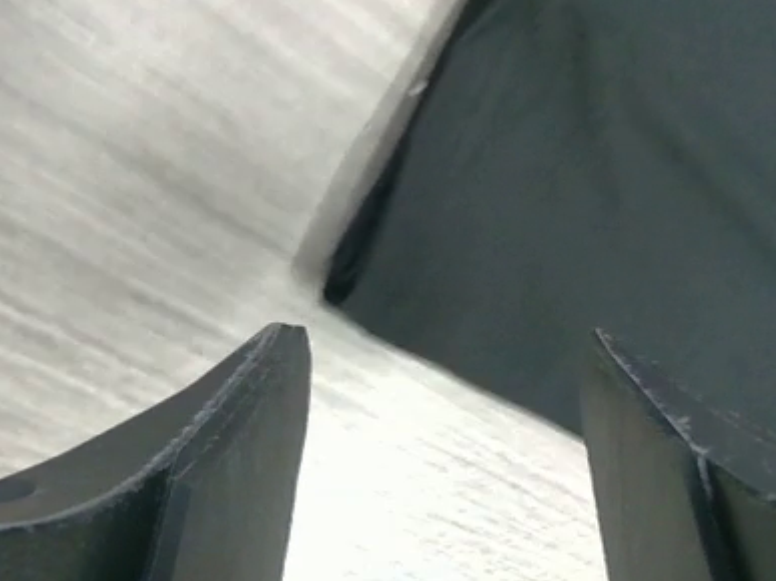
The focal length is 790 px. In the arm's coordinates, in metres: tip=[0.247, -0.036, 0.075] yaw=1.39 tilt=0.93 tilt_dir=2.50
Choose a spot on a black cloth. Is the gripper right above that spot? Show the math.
Black cloth: pixel (754, 119)
Spot straight below the gripper: (319, 308)
Offset right in the picture ≈ 0.161 m
Offset up in the picture ≈ 0.056 m
Picture right, in the arm's axes = (cos(yaw), sin(yaw)) = (cos(1.39), sin(1.39)) = (0.180, 0.984)
Picture up, in the arm's axes = (-sin(yaw), cos(yaw)) = (-0.984, 0.180)
Move = offset right × picture right + offset up × picture up = 0.161 × (0.180, 0.984) + 0.056 × (-0.984, 0.180) = (-0.026, 0.169) m
New position = tip + move = (0.247, -0.036) + (-0.026, 0.169) = (0.221, 0.133) m
Length of the move = √((-0.026)² + 0.169²) = 0.171 m
Lined up (within 0.02 m)? 0.171 ≥ 0.02, so no
